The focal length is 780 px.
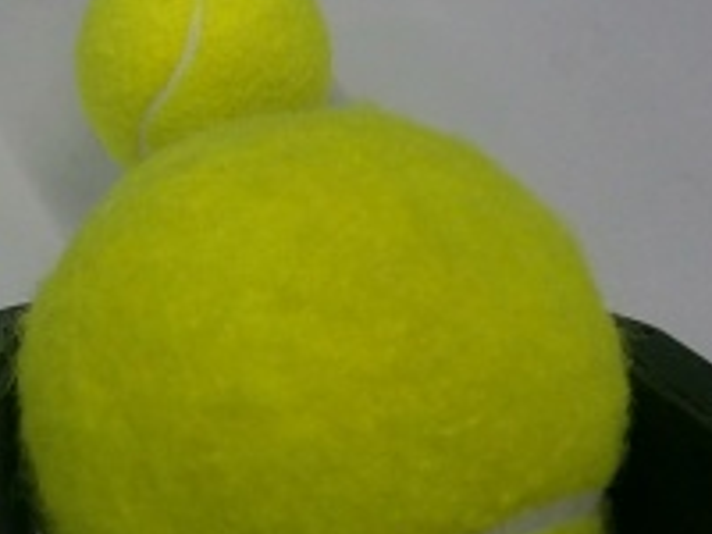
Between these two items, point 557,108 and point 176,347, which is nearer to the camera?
point 176,347

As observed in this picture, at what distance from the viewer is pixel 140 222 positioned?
2.97 inches

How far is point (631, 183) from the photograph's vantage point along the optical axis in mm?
255

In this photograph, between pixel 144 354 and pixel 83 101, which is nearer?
pixel 144 354

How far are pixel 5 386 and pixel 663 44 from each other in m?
0.261

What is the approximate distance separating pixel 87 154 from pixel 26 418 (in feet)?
0.518

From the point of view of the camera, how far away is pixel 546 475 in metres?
0.074

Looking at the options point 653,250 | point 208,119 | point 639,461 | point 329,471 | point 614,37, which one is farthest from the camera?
point 614,37

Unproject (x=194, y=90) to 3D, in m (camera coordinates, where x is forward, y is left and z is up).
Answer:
(0.170, 0.036, 0.039)

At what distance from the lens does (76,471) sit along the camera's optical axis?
0.234ft

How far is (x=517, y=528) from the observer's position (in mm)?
73

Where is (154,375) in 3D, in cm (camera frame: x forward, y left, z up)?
(6.9, 1.9, -1.0)

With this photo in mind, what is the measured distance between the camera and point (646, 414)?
0.088 meters

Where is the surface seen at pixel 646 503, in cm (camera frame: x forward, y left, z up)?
(8.8, -3.1, -2.6)

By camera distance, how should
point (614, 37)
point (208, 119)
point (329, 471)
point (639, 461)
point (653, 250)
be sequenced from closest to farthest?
1. point (329, 471)
2. point (639, 461)
3. point (208, 119)
4. point (653, 250)
5. point (614, 37)

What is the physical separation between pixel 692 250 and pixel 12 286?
0.653ft

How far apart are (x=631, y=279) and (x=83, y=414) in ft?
0.656

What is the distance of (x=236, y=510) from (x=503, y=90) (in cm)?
21.6

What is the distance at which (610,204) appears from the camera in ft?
0.821

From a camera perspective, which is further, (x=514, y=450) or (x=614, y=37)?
(x=614, y=37)

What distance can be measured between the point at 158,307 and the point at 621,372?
4.8 centimetres

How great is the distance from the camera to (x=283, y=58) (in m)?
0.178

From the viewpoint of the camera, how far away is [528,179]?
24.8cm
